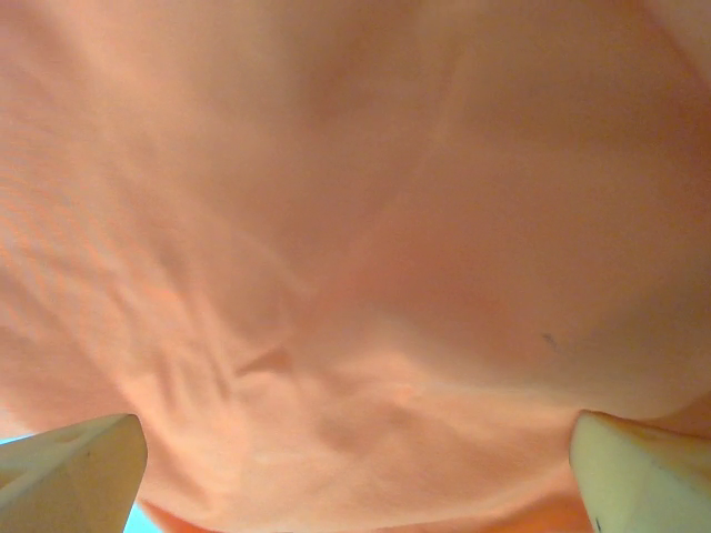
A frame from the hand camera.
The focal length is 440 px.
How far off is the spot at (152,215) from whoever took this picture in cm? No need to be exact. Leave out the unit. 12
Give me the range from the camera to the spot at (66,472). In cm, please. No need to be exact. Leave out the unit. 7
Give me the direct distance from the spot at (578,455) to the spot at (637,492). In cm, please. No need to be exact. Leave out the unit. 2
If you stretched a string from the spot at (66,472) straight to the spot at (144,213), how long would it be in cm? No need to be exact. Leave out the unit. 7
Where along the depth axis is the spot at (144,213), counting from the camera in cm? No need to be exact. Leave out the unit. 12
